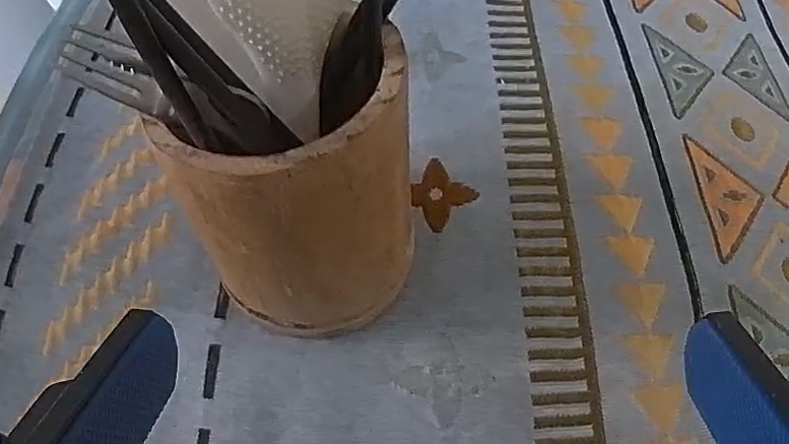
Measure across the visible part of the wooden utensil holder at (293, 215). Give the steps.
Physical size ≈ 8.5 cm
Edges: (201, 242), (409, 163)
Apparent size = √((409 - 201)² + (242 - 163)²) = 222 px
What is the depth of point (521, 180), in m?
0.33
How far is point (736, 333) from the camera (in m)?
0.10
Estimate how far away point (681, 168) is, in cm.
33.8
